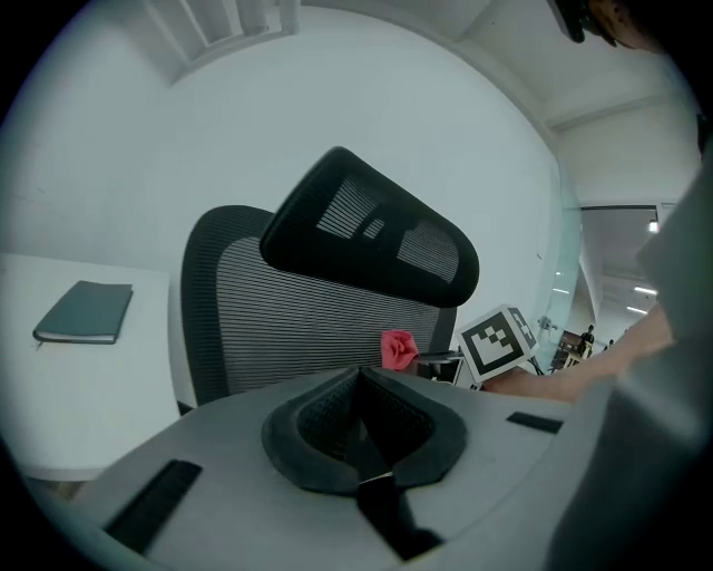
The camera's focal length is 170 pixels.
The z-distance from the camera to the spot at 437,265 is 0.282 m.
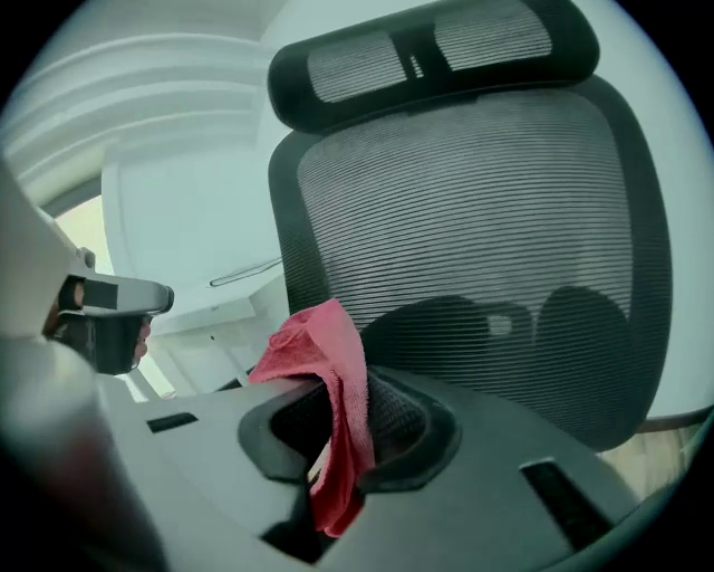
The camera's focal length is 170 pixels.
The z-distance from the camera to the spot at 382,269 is 0.173 m.
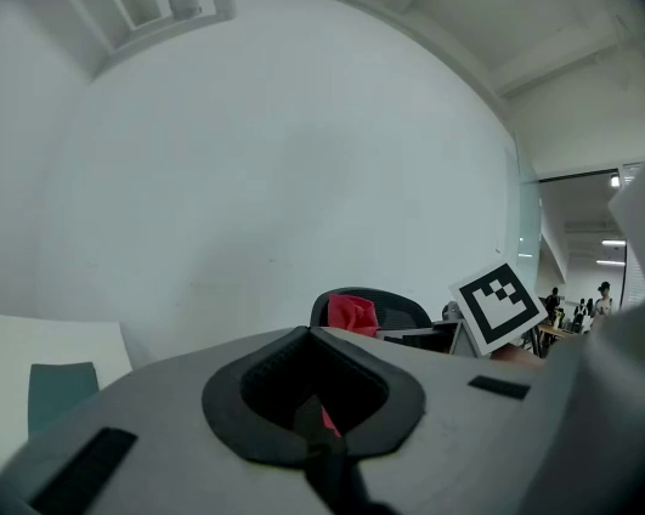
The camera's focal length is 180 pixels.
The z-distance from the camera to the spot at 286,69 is 0.469 m.
